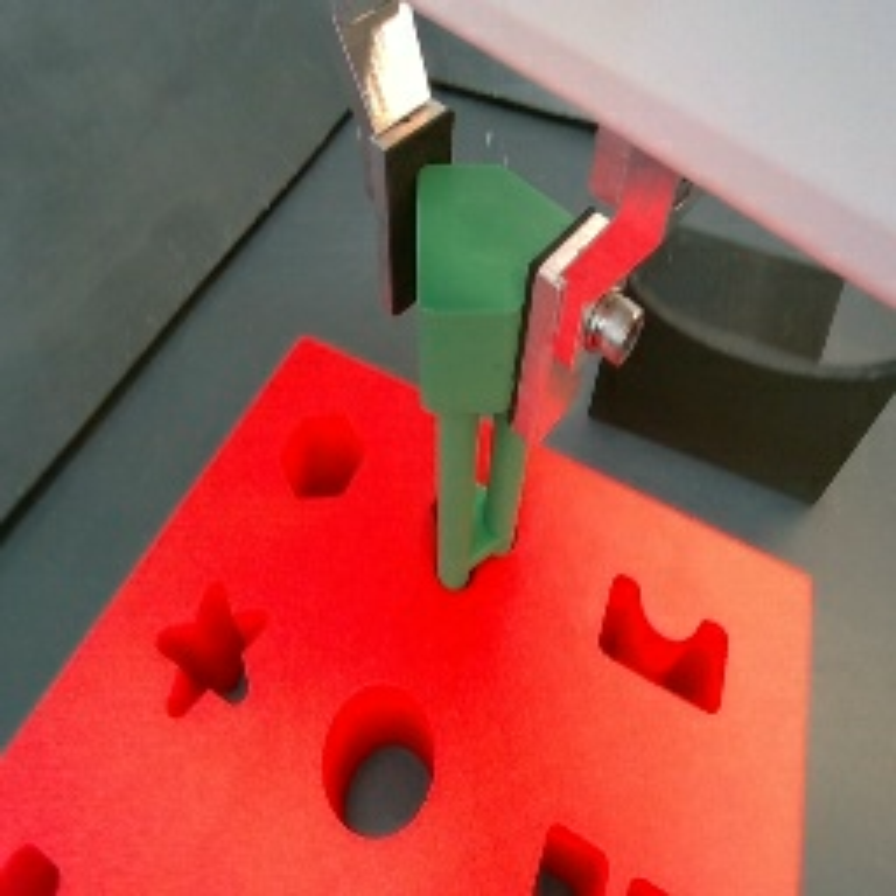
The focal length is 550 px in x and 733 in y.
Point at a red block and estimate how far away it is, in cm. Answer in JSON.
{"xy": [568, 715], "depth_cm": 17.6}
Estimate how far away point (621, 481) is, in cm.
28.2
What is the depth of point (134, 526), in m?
0.271
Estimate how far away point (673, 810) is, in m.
0.163
